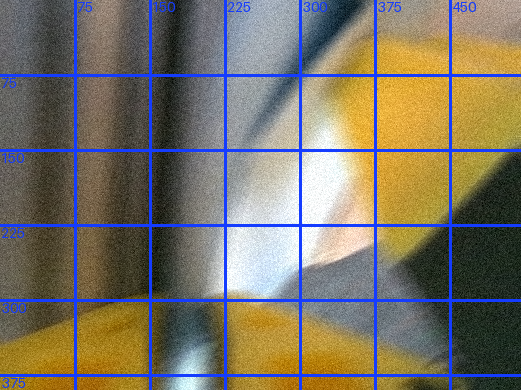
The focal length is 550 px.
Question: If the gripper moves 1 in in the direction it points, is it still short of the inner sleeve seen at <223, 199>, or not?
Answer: no

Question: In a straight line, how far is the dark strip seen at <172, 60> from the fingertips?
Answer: about 1.7 in

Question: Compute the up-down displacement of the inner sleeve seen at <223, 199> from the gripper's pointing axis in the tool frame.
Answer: up by 0.6 in

